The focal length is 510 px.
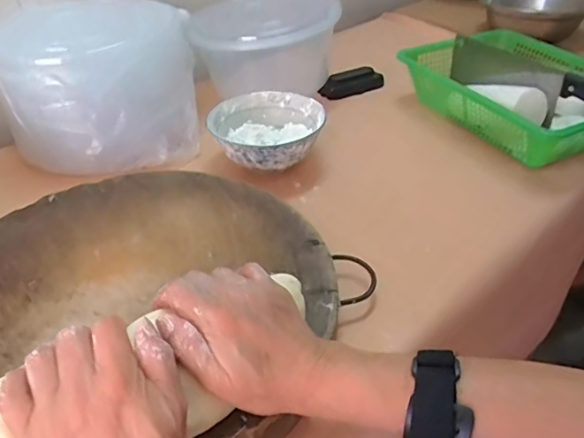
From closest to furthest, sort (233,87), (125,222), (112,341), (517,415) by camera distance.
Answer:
1. (517,415)
2. (112,341)
3. (125,222)
4. (233,87)

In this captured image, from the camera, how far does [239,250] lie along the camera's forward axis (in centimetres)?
48.0

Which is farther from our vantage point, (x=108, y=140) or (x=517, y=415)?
(x=108, y=140)

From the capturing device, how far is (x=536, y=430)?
26.8cm

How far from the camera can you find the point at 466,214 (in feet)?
1.97

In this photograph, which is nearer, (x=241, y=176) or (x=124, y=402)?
(x=124, y=402)

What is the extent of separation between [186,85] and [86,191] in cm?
21.6

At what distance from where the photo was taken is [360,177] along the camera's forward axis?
25.19 inches

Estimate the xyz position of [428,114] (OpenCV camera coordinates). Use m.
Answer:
(0.203, -0.157, 0.769)

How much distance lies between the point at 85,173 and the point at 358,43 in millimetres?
569

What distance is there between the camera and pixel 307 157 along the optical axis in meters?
0.65

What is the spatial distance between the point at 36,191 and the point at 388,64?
0.62m

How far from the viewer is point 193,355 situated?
1.020 ft

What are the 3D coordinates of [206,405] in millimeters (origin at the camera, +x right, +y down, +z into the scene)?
(-55, 119, 325)

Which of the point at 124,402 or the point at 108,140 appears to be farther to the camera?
the point at 108,140

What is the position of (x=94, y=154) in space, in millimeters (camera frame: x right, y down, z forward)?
(-239, -78, 620)

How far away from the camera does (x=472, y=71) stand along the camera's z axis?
0.78 metres

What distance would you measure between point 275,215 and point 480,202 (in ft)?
0.83

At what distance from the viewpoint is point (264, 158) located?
60.0 centimetres

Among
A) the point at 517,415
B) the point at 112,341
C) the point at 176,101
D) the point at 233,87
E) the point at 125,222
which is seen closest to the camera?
the point at 517,415

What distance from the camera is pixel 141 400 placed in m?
0.28

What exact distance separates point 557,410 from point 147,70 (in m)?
0.57

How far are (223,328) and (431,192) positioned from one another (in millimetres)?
376
